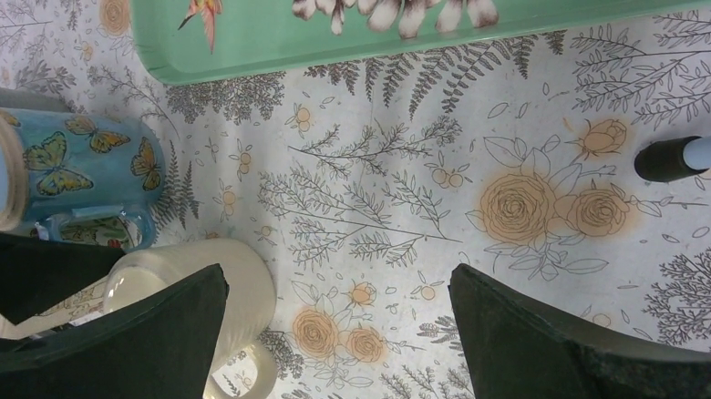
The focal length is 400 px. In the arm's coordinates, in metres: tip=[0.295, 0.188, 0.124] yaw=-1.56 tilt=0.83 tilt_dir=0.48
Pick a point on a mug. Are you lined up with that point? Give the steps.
Mug: pixel (149, 269)
Where the gripper would land, going straight down: (421, 224)
Gap right in the image ≈ -0.152 m
Gap up in the image ≈ -0.026 m
Image right, in the arm's axes = (cos(yaw), sin(yaw)) = (cos(-1.56), sin(-1.56)) = (0.011, -1.000)
Image up, in the arm's axes = (-sin(yaw), cos(yaw)) = (1.000, 0.011)
Move = gap right × image right + gap up × image up = -0.152 × (0.011, -1.000) + (-0.026) × (1.000, 0.011) = (-0.028, 0.152) m
Target = tip + move = (0.295, 0.188) + (-0.028, 0.152) = (0.267, 0.340) m
Distance to move = √((-0.028)² + 0.152²) = 0.155 m
Lined up (within 0.02 m)? 0.155 ≥ 0.02, so no
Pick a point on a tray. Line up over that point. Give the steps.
Tray: pixel (266, 40)
Where the gripper would land, going straight down: (421, 224)
Gap right in the image ≈ -0.111 m
Gap up in the image ≈ 0.126 m
Image right, in the arm's axes = (cos(yaw), sin(yaw)) = (cos(-1.56), sin(-1.56)) = (0.011, -1.000)
Image up, in the arm's axes = (-sin(yaw), cos(yaw)) = (1.000, 0.011)
Move = gap right × image right + gap up × image up = -0.111 × (0.011, -1.000) + 0.126 × (1.000, 0.011) = (0.125, 0.112) m
Target = tip + move = (0.295, 0.188) + (0.125, 0.112) = (0.420, 0.300) m
Distance to move = √(0.125² + 0.112²) = 0.168 m
Lined up already (within 0.02 m)? 0.168 ≥ 0.02, so no
